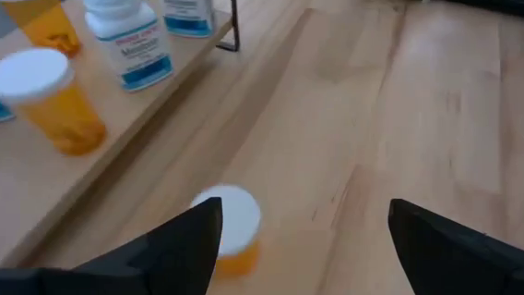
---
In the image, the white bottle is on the left.
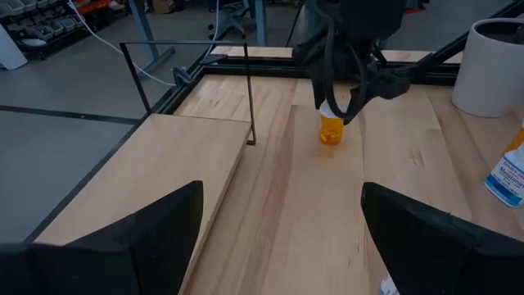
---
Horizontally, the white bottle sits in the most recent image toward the right.
